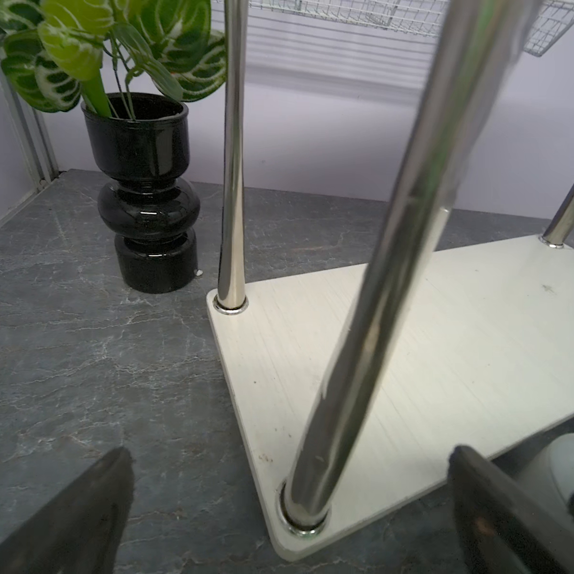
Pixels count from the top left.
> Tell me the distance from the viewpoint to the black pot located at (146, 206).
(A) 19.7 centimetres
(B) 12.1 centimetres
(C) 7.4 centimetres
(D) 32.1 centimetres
(D)
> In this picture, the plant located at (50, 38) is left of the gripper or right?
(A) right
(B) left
(B)
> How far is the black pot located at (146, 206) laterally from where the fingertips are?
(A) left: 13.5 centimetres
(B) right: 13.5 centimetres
(A)
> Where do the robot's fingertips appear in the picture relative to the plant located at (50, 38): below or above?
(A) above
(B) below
(B)
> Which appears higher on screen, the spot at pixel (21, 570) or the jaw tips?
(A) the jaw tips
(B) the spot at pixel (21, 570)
(A)
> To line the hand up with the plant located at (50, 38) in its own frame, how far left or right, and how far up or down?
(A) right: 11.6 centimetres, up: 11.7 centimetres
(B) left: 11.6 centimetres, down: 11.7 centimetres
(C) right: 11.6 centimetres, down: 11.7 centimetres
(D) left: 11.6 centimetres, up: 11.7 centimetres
(D)
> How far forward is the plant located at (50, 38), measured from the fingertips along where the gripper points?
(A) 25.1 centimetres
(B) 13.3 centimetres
(B)
